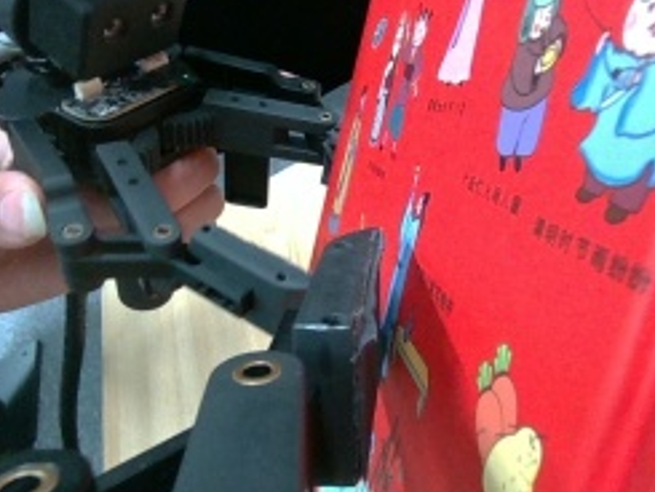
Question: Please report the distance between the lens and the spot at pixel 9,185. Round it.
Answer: about 0.19 meters

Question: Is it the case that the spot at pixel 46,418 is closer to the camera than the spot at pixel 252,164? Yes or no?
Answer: no

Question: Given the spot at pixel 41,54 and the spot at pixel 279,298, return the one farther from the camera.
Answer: the spot at pixel 41,54

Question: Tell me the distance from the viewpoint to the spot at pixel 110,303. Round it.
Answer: about 0.42 meters

